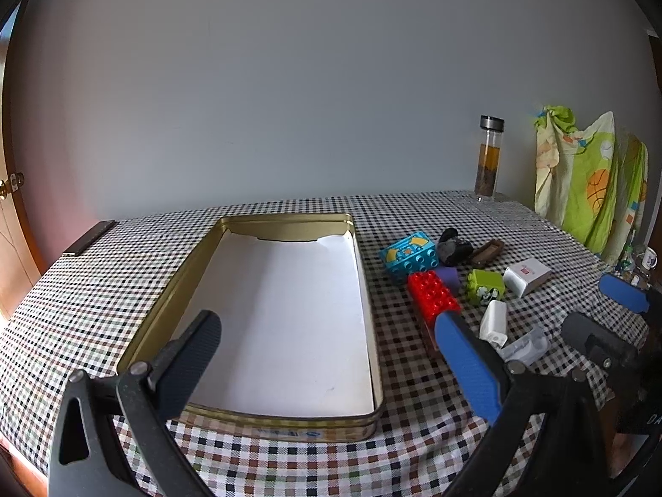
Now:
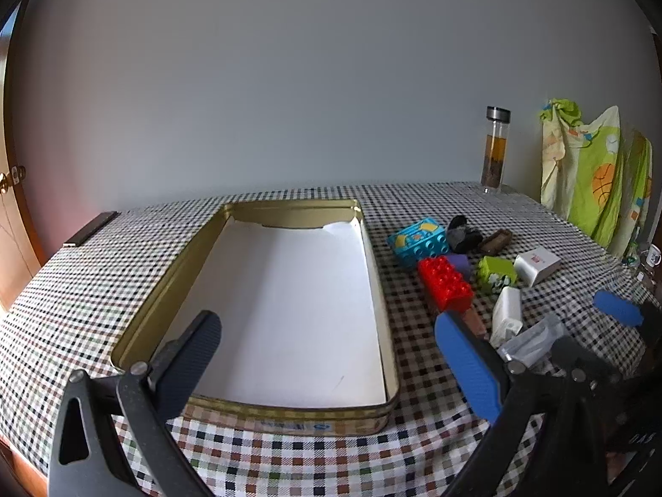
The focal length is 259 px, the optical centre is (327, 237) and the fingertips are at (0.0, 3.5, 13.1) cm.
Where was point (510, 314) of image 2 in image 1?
[495, 328]
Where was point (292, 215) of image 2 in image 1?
[287, 228]
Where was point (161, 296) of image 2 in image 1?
[162, 309]
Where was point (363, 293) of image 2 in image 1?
[354, 306]
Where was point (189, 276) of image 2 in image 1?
[188, 289]
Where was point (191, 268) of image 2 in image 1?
[190, 280]
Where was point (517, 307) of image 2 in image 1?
[503, 320]
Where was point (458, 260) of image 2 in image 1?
[447, 274]
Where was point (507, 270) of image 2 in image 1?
[496, 283]
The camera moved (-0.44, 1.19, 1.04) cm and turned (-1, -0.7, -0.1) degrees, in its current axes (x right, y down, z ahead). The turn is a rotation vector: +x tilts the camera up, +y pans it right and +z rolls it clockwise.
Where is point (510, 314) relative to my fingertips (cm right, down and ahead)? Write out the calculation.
Same point in image 1: (495, 328)
Lens distortion: too large to triangulate
Estimated depth: about 17.1 cm
Right of the camera: about 15.4 cm
Down from the camera: about 6.5 cm
Offset = (right, down, depth) - fingertips = (15.4, 6.5, 17.1) - (0.0, 3.5, 13.1) = (15.4, 3.0, 4.0) cm
Between the fingers? no
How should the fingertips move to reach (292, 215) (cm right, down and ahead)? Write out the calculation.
Same point in image 1: (287, 228)
Lens distortion: small
Without the rotation = (287, 228) rotated by (1, 0.7, 0.1) degrees = (290, 223)
Parallax in y = 223 - 215 = 8 px, too small to triangulate
Estimated depth: about 35.7 cm
Right of the camera: about -5.0 cm
Down from the camera: about -3.1 cm
Offset = (right, down, depth) - fingertips = (-5.0, -3.1, 35.7) - (0.0, 3.5, 13.1) = (-5.0, -6.6, 22.6) cm
Between the fingers? no
